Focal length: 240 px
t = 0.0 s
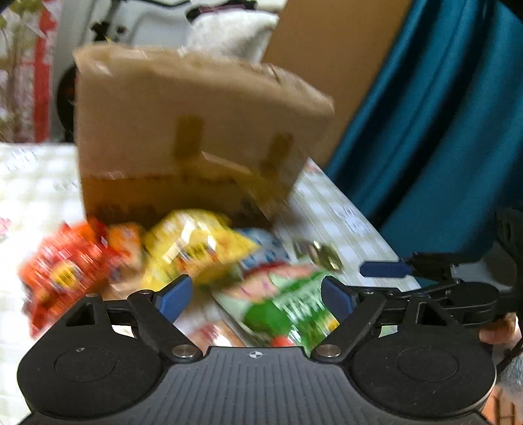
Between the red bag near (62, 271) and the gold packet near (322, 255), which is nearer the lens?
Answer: red bag
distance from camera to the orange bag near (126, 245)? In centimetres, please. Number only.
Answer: 22.4
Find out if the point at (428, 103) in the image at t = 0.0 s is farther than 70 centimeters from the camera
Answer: No.
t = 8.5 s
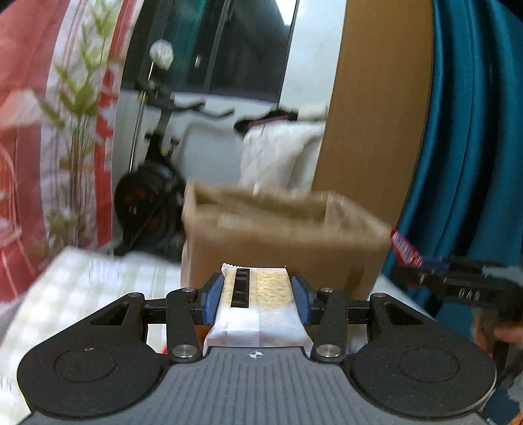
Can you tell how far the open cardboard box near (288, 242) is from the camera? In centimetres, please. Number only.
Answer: 27.3
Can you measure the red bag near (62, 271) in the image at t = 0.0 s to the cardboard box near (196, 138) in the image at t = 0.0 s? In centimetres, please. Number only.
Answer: 17.9
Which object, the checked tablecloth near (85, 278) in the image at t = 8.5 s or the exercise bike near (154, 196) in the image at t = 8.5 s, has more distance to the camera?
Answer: exercise bike
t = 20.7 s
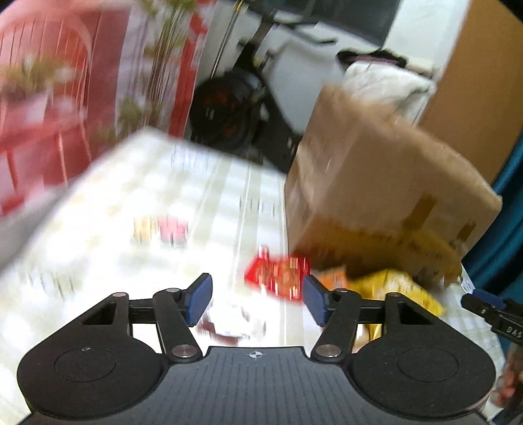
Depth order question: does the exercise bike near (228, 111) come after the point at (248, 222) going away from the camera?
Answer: Yes.
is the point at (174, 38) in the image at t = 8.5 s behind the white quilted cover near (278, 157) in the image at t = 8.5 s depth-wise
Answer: Yes.
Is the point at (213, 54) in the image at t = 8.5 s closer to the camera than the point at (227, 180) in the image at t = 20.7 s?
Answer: No.
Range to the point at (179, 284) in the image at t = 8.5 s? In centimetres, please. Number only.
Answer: 47.7
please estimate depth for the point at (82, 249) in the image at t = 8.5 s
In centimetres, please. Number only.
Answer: 86.1
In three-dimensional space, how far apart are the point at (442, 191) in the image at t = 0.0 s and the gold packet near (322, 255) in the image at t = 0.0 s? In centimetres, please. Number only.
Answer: 35.4
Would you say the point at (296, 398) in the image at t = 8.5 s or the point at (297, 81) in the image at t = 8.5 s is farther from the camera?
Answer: point at (297, 81) in the image at t = 8.5 s
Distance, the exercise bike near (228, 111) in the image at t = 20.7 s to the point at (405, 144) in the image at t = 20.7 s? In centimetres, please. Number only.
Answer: 109.7
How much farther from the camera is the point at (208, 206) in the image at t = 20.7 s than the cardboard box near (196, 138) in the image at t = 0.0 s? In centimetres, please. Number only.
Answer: 14.2
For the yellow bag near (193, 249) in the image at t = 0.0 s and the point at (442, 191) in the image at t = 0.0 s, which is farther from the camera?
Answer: point at (442, 191) in the image at t = 0.0 s
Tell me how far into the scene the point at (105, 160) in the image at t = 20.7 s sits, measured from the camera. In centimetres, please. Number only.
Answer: 37.1
